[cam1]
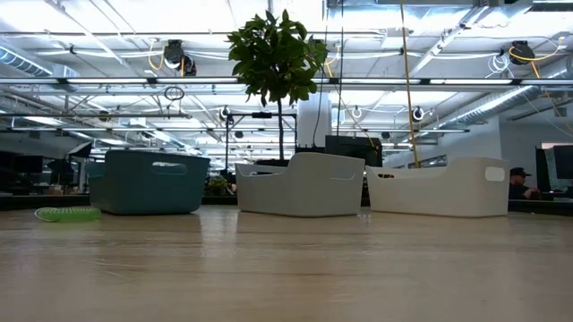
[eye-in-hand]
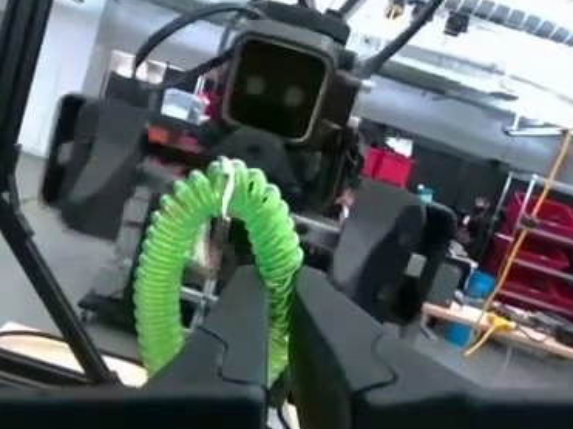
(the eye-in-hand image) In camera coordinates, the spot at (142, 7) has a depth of 468 cm.
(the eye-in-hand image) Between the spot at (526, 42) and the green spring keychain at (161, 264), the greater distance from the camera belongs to the spot at (526, 42).
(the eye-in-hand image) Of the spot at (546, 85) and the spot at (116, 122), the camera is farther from the spot at (546, 85).
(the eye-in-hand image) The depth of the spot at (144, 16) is 470 cm.
